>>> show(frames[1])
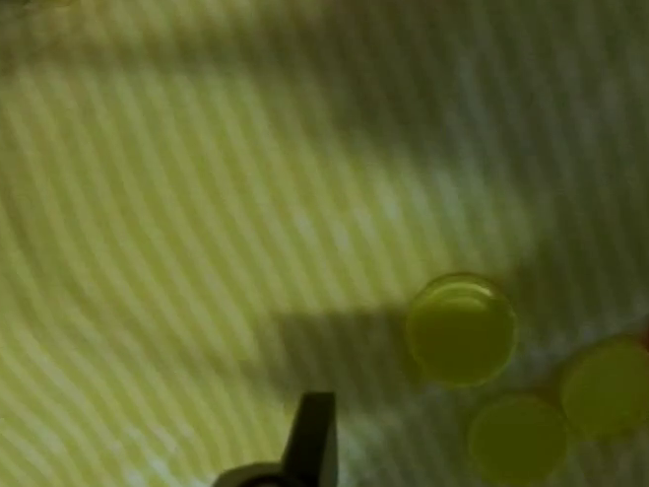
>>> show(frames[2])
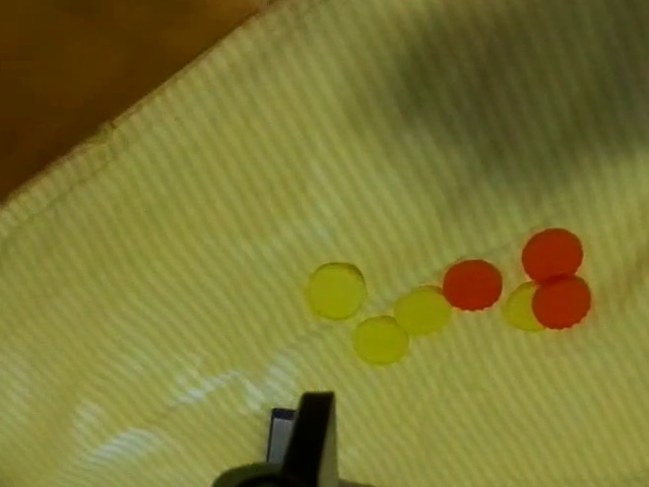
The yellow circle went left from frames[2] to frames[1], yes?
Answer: No
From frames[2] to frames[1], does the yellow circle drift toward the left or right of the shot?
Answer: Right
